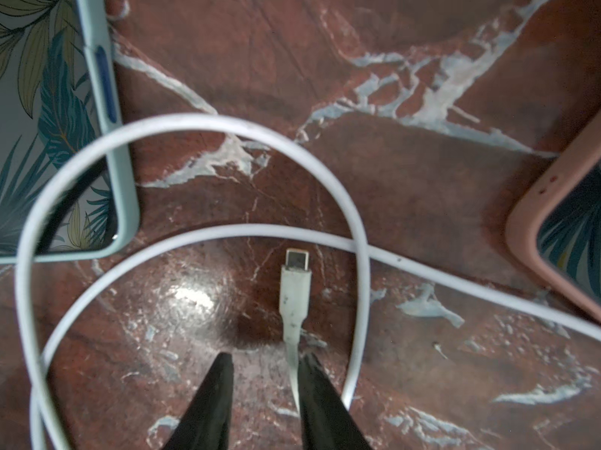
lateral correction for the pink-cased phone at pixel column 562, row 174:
Right by 0.094 m.
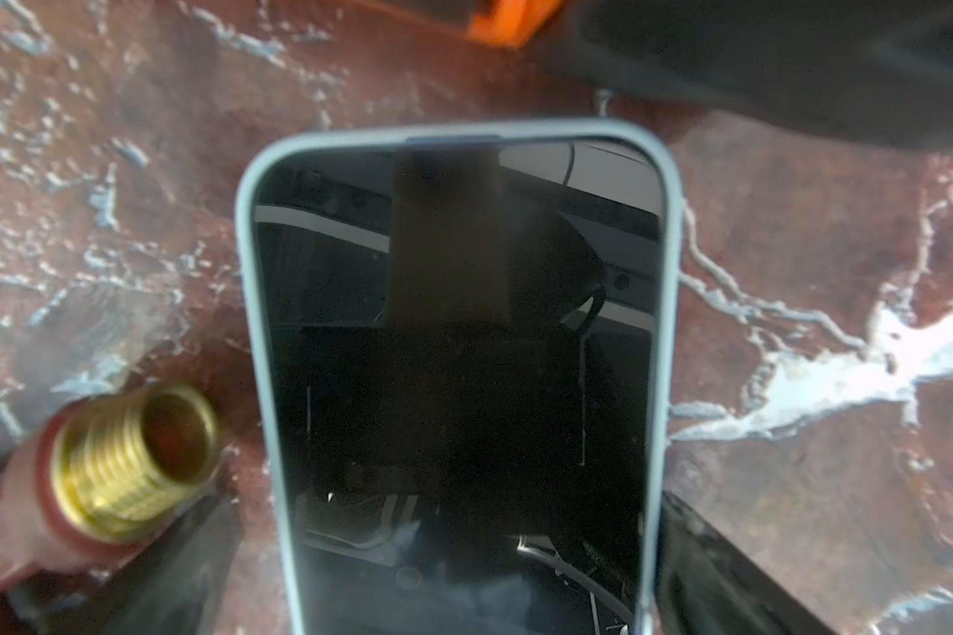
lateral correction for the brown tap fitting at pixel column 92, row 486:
Left by 0.056 m.
